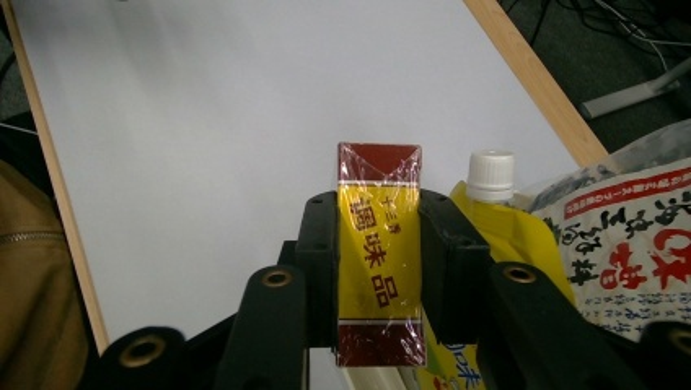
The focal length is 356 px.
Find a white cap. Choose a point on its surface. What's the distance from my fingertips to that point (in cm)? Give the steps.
Where the fingertips would meet: at (372, 215), depth ≈ 11.2 cm
White cap: at (490, 173), depth ≈ 15.6 cm
Ahead = object depth − fingertip depth = 15.6 − 11.2 = 4.4 cm
Right of the fingertips ≈ 5.6 cm
Down from the fingertips ≈ -1.6 cm
Total distance = √(ahead² + right² + down²) = √(4.4² + 5.6² + (-1.6)²) = 7.3 cm
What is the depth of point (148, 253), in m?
0.309
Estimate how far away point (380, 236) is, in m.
0.095
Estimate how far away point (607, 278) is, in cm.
20.1
